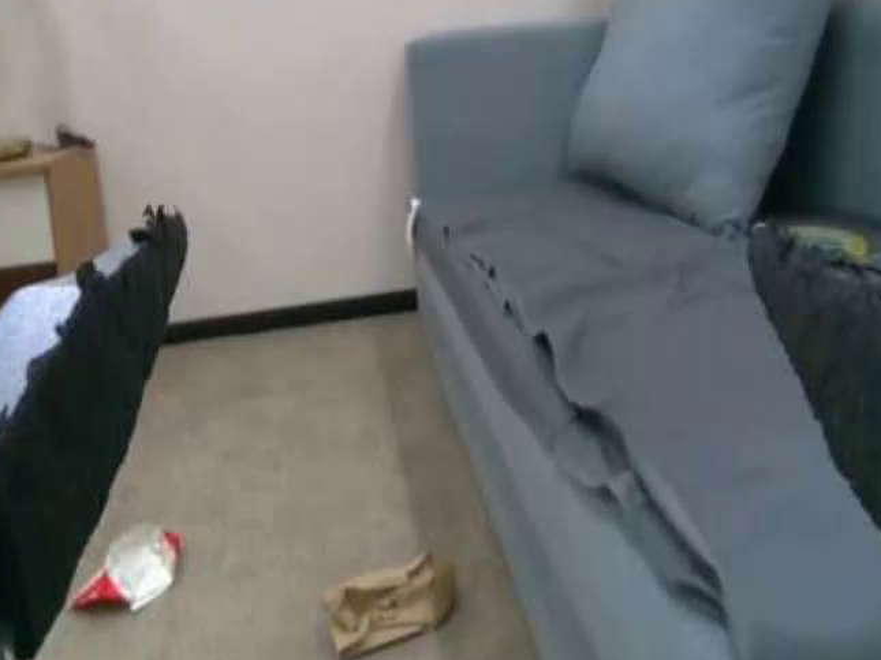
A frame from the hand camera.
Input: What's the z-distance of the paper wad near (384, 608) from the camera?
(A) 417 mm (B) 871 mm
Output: B
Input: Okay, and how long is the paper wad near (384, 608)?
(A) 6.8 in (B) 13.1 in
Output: A
